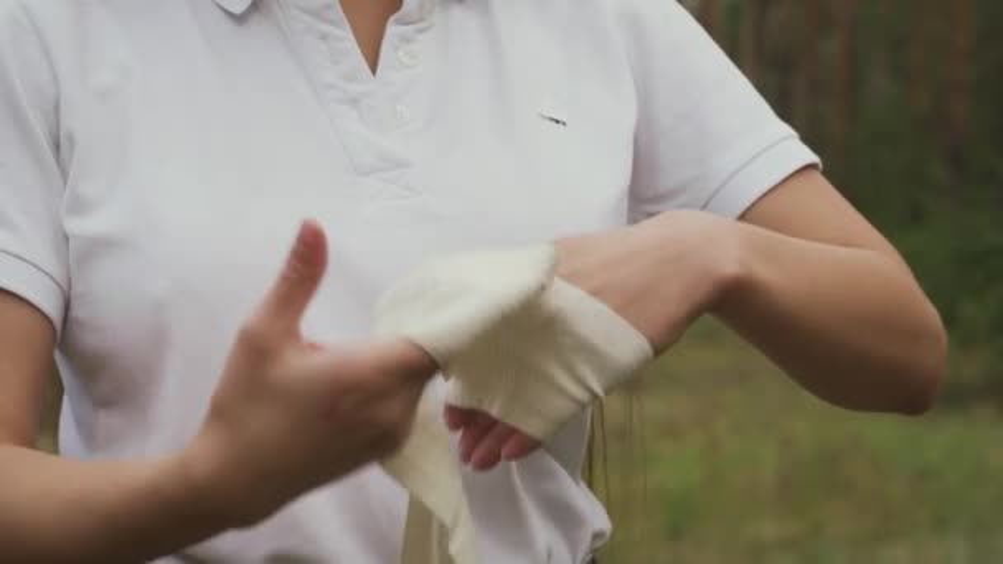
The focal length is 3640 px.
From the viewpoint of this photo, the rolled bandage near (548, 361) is 1.89 m away.
